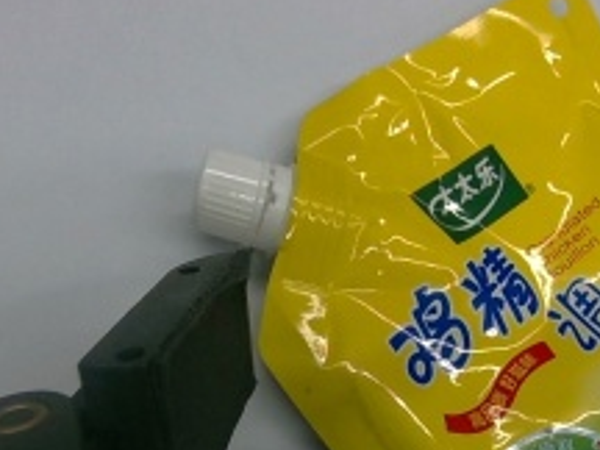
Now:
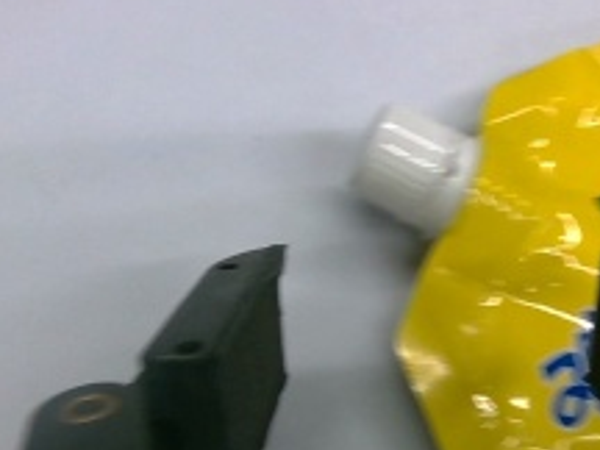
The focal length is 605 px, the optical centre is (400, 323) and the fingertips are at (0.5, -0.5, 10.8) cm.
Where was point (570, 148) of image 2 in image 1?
[380, 156]
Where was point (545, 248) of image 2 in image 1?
[372, 247]
